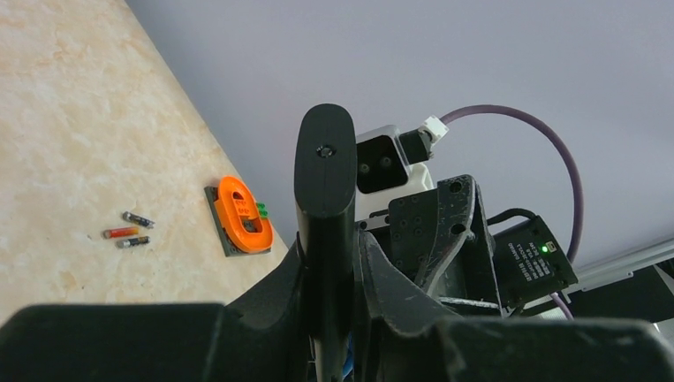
Guess how far the surface at (x=75, y=261) is from the lens.

Maybe 40.1 cm.

Which one is less deep in the scene, the surface at (x=458, y=70) or the surface at (x=541, y=256)?

The surface at (x=541, y=256) sits closer.

How far from the camera would you say the surface at (x=346, y=191) is?

Looks like 8.6 cm.

Distance between the surface at (x=75, y=261) and the surface at (x=321, y=156) please

approx 42.2 cm

In this picture, how far from the camera is the surface at (x=629, y=181)?

Close to 74.5 cm.

